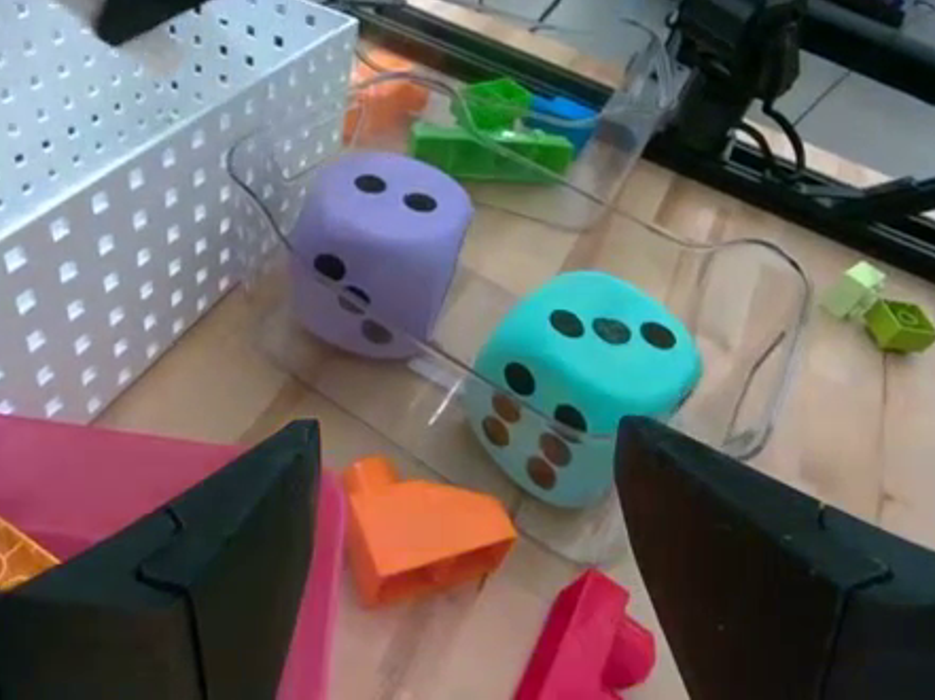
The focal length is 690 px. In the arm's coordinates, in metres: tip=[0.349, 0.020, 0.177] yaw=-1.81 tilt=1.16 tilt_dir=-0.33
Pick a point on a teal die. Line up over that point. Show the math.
Teal die: at (588, 357)
Where the gripper would land: below the image
Gap right in the image ≈ 0.086 m
Gap up in the image ≈ 0.134 m
Image right, in the arm's axes = (cos(yaw), sin(yaw)) = (cos(-1.81), sin(-1.81)) = (-0.237, -0.972)
Image up, in the arm's axes = (-sin(yaw), cos(yaw)) = (0.972, -0.237)
Move = gap right · image right + gap up · image up = 0.086 · (-0.237, -0.972) + 0.134 · (0.972, -0.237) = (0.110, -0.115) m
New position = tip + move = (0.349, 0.020) + (0.110, -0.115) = (0.459, -0.095) m
Length of the move = √(0.110² + (-0.115)²) = 0.159 m
Lined up to begin with (within 0.02 m)? 0.159 ≥ 0.02, so no
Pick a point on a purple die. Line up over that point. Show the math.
Purple die: at (386, 215)
Where the gripper would land: below the image
Gap right in the image ≈ -0.003 m
Gap up in the image ≈ 0.212 m
Image right, in the arm's axes = (cos(yaw), sin(yaw)) = (cos(-1.81), sin(-1.81)) = (-0.237, -0.972)
Image up, in the arm's axes = (-sin(yaw), cos(yaw)) = (0.972, -0.237)
Move = gap right · image right + gap up · image up = -0.003 · (-0.237, -0.972) + 0.212 · (0.972, -0.237) = (0.207, -0.047) m
New position = tip + move = (0.349, 0.020) + (0.207, -0.047) = (0.556, -0.027) m
Length of the move = √(0.207² + (-0.047)²) = 0.212 m
Lined up to begin with (within 0.02 m)? 0.212 ≥ 0.02, so no
